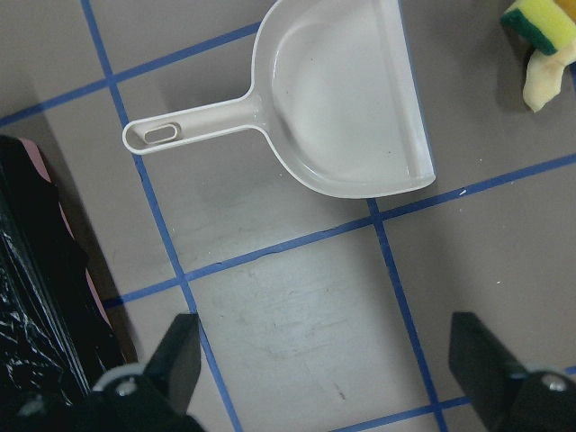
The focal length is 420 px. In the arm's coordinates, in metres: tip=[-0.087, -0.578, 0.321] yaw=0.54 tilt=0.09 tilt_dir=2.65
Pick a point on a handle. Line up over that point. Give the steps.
Handle: at (155, 134)
Going straight down, the gripper lands at: (326, 214)
Offset right in the image ≈ -0.154 m
Offset up in the image ≈ 0.085 m
Image right, in the arm's axes = (cos(yaw), sin(yaw)) = (cos(0.54), sin(0.54)) = (0.858, 0.514)
Image up, in the arm's axes = (-sin(yaw), cos(yaw)) = (-0.514, 0.858)
Move = offset right × image right + offset up × image up = -0.154 × (0.858, 0.514) + 0.085 × (-0.514, 0.858) = (-0.176, -0.006) m
Target = tip + move = (-0.087, -0.578) + (-0.176, -0.006) = (-0.263, -0.584) m
Distance to move = √((-0.176)² + (-0.006)²) = 0.176 m
Lined up before the move (within 0.02 m)? 0.176 ≥ 0.02, so no
